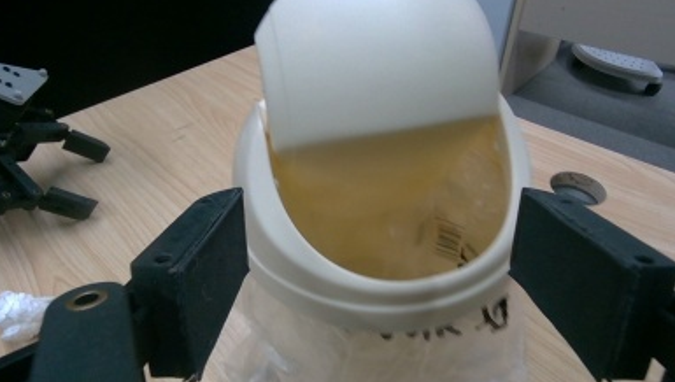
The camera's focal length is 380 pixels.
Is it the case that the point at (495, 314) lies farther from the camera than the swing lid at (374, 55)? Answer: yes
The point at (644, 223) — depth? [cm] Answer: It's roughly 32.5 cm from the lens.
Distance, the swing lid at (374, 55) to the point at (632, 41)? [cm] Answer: ~141.4 cm
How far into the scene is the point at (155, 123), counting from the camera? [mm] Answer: Roughly 486 mm from the viewpoint.
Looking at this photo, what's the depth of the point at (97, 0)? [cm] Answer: 89.7 cm.
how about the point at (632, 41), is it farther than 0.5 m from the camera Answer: yes
